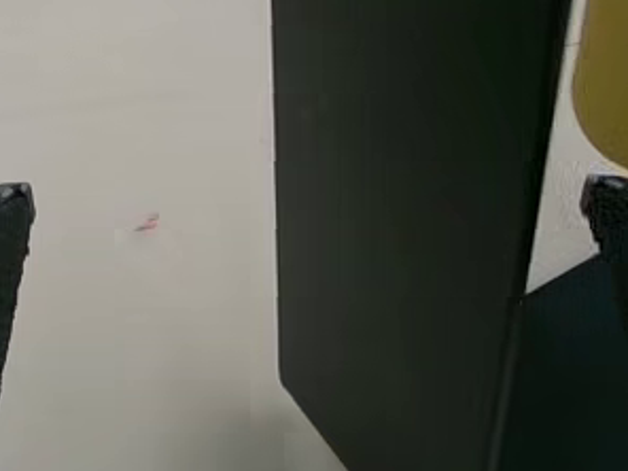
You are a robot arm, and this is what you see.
Straight-line distance, the surface at x=493, y=198 to the surface at x=533, y=111: 1.2 cm.
Measured from the camera, the surface at x=493, y=198 is 8.9 cm away.
The depth of the surface at x=620, y=98 is 12.0 cm.
Looking at the surface at x=620, y=143 and the surface at x=136, y=230, the camera sits closer to the surface at x=620, y=143.
Looking at the surface at x=533, y=111 and the surface at x=304, y=391, the one further back is the surface at x=304, y=391.
